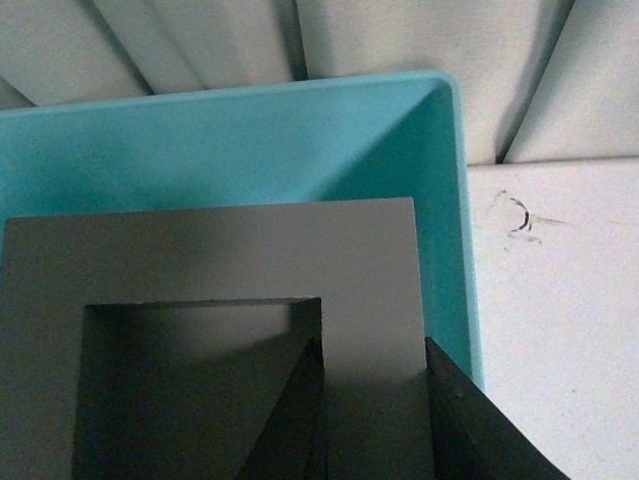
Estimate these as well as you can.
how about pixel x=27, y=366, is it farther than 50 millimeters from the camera yes
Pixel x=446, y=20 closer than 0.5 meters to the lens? yes
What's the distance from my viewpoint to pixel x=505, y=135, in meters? about 0.280 meters
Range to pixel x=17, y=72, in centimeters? about 22.6 centimeters
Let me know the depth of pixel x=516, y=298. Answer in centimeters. about 26.7 centimeters
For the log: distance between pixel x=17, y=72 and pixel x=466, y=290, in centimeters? about 23.3 centimeters
